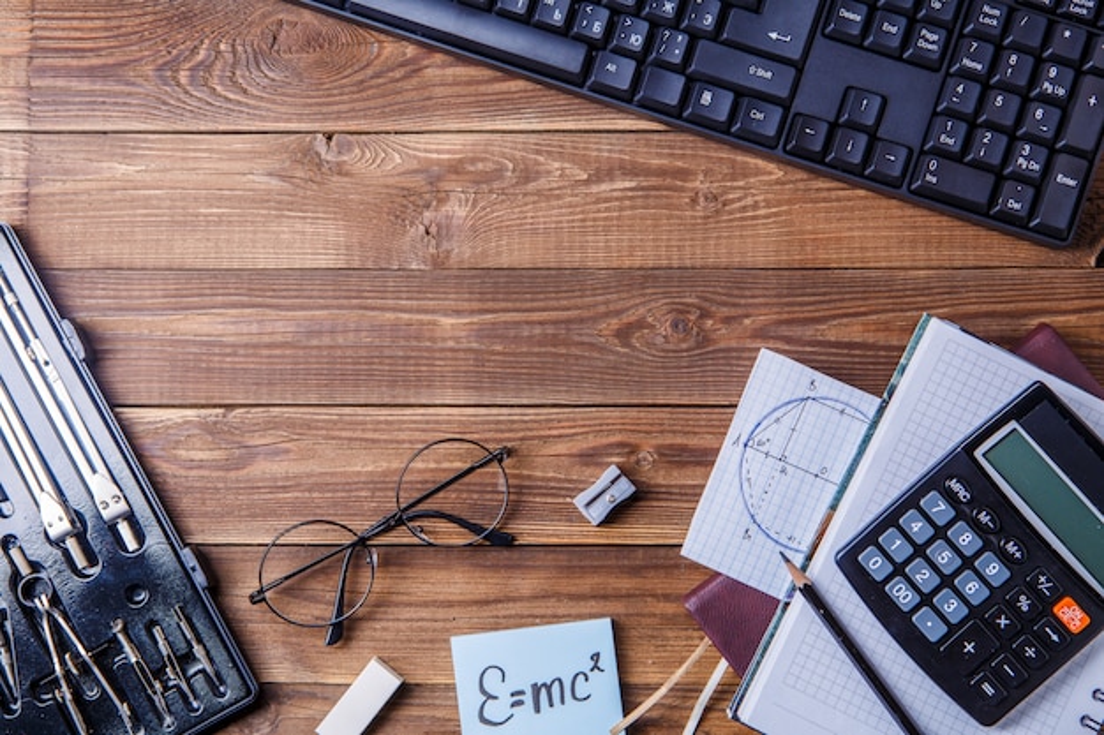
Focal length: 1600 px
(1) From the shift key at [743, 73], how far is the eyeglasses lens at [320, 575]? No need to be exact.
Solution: 12 in.
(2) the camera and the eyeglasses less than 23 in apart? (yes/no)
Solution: No.
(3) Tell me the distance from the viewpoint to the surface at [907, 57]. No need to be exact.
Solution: 29 in.
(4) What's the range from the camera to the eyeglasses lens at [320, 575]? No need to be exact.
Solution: 30 in.
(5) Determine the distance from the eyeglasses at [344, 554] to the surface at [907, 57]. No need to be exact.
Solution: 14 in.
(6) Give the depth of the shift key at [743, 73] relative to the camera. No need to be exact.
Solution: 29 in.
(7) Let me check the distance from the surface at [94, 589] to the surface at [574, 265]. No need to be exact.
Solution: 11 in.
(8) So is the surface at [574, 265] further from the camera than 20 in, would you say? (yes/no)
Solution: Yes.
